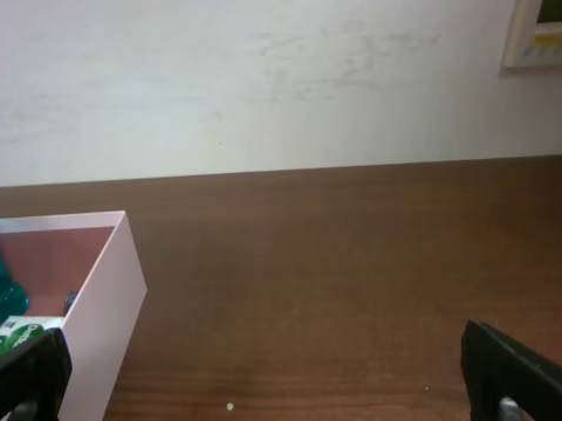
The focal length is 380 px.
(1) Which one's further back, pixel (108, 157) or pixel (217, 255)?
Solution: Pixel (108, 157).
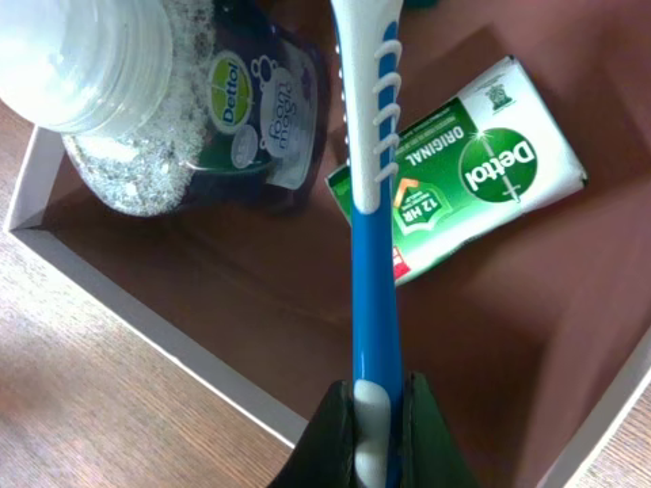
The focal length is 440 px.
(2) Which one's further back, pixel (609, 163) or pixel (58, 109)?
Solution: Pixel (609, 163).
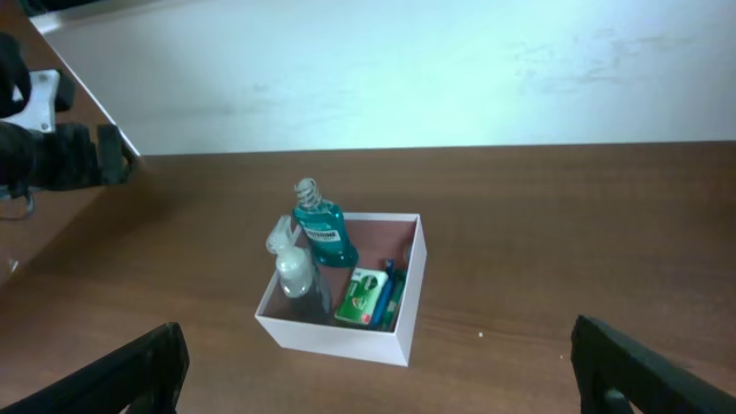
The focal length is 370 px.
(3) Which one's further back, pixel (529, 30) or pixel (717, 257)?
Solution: Pixel (529, 30).
